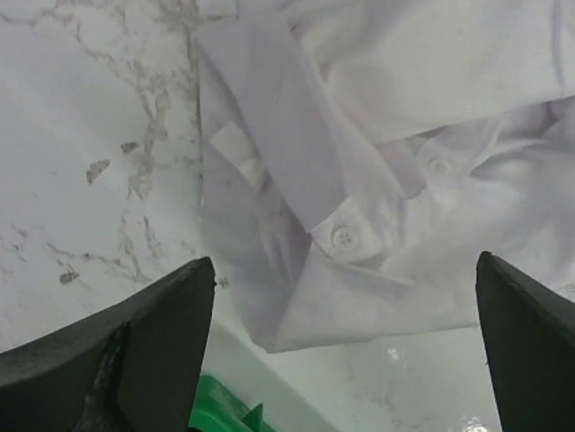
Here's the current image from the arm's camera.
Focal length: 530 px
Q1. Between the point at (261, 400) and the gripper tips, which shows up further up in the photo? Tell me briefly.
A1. The gripper tips are further up in the photo.

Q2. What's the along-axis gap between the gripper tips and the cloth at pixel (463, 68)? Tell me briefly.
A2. 0.130 meters from the fingertips.

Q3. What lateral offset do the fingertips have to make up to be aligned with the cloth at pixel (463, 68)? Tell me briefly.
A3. Roughly 0.057 meters to the right.

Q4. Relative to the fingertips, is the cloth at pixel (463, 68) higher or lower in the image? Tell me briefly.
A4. In the image, the cloth at pixel (463, 68) appears higher than the fingertips.

